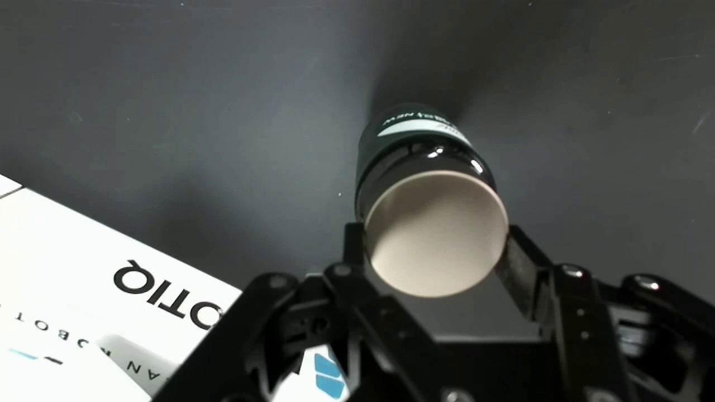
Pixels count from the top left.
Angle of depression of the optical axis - 65 deg
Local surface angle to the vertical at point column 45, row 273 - 14 deg
